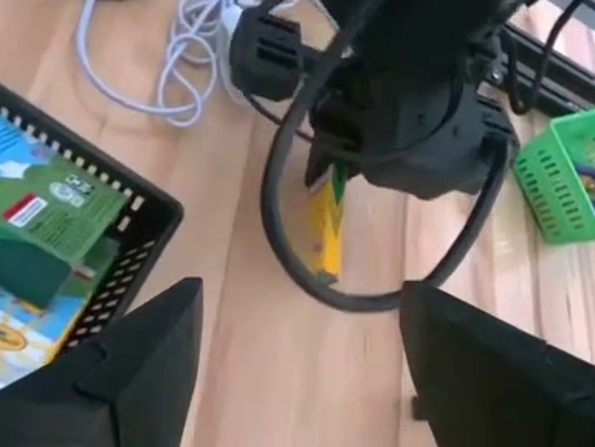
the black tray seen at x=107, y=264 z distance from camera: 24.3 cm
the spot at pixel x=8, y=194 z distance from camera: 19.1 cm
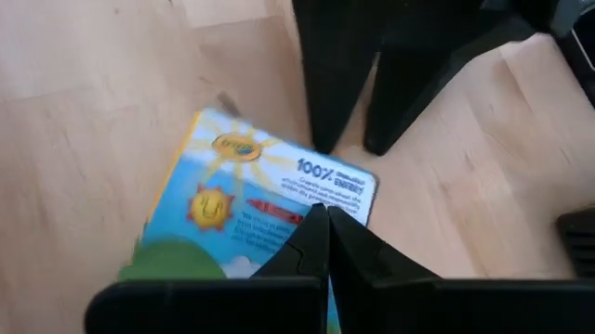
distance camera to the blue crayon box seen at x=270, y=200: 11.1 cm
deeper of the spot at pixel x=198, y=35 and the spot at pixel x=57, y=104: The spot at pixel x=198, y=35
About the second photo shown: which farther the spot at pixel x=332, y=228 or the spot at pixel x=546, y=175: The spot at pixel x=546, y=175
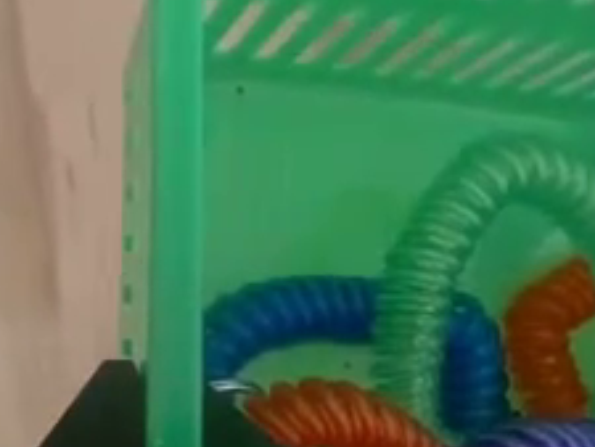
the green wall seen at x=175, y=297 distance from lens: 7.4 cm
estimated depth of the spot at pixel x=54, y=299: 26.2 cm
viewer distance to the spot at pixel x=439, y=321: 13.7 cm
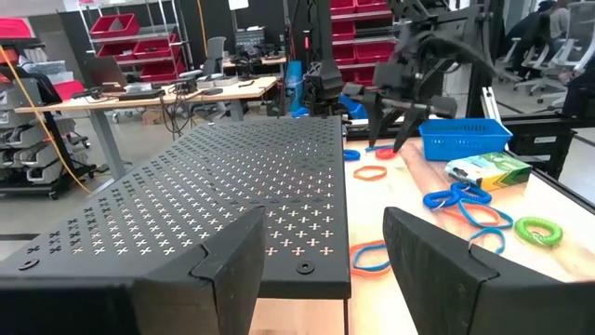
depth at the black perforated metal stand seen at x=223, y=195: 23.7 cm
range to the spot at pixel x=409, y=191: 48.2 cm
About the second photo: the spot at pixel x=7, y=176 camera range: 10.8 cm
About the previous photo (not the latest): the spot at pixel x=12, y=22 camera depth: 28.2 cm
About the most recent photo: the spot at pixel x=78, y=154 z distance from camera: 282.0 cm
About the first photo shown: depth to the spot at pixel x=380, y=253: 37.3 cm
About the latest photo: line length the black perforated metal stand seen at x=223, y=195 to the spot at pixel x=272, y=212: 5.1 cm
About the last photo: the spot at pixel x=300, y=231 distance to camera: 18.5 cm
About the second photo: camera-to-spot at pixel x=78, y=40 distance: 12.6 cm
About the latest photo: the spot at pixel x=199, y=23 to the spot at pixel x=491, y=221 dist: 398.0 cm
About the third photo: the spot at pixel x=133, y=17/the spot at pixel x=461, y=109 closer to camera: The spot at pixel x=461, y=109
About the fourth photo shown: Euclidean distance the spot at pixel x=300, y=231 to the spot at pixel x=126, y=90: 257.2 cm
